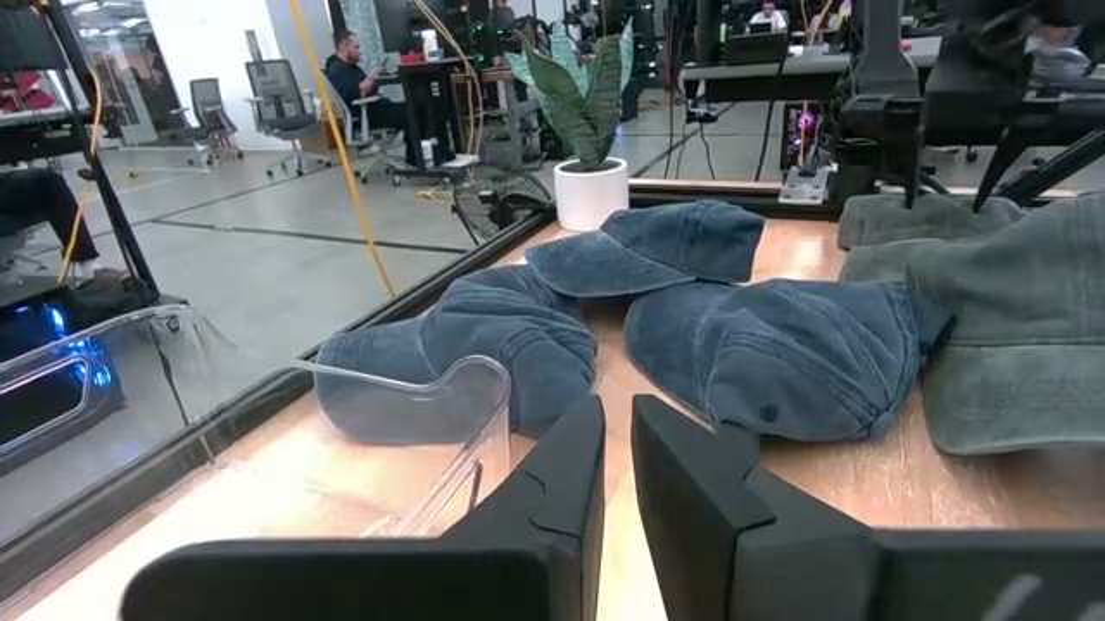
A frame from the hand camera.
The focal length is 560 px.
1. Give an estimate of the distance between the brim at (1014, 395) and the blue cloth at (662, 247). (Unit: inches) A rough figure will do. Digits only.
10
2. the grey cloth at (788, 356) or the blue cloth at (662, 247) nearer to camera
grey cloth
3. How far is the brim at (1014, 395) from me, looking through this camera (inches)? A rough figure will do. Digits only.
12
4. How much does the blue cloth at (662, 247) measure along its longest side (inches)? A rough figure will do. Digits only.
7
